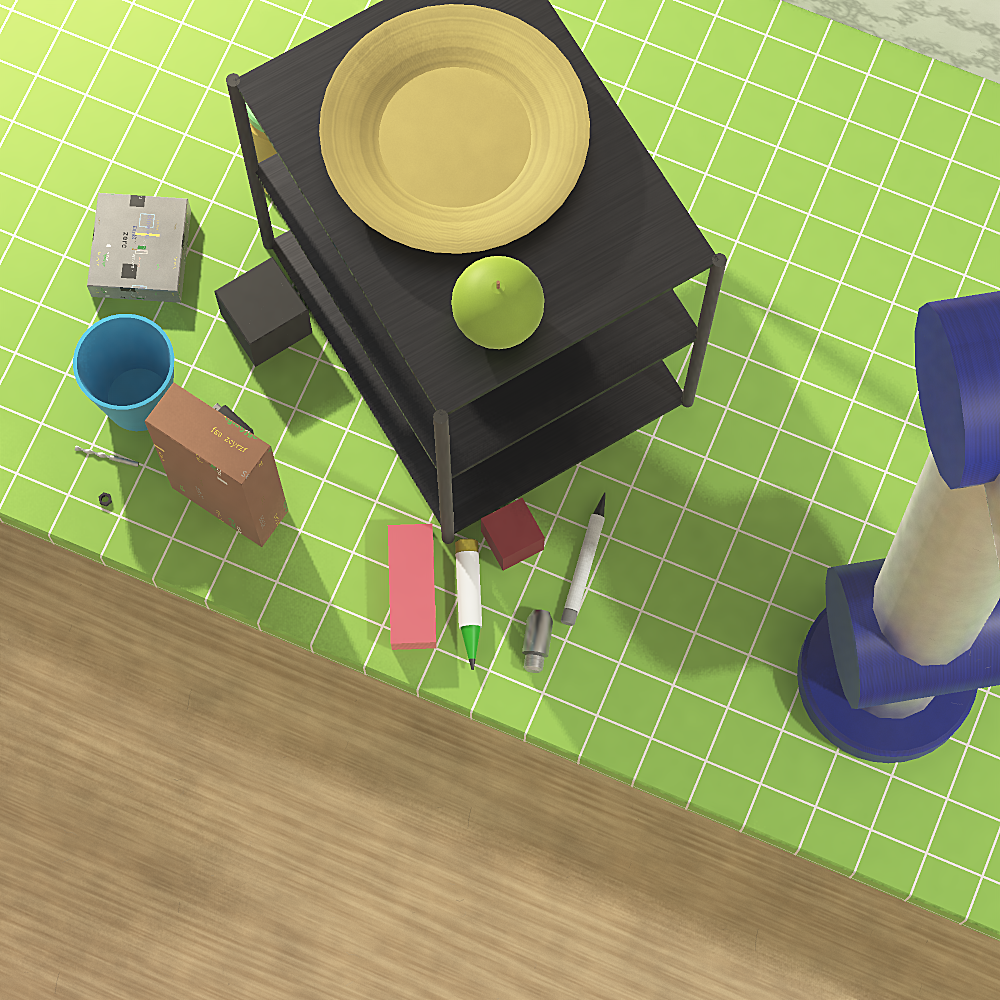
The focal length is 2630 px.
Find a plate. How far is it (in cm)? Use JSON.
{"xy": [454, 128], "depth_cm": 188.3}
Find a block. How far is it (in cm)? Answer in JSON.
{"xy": [512, 534], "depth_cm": 209.5}
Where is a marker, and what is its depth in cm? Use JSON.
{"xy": [584, 564], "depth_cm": 211.6}
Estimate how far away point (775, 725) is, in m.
2.091
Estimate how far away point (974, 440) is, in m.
1.436
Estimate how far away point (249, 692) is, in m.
2.753
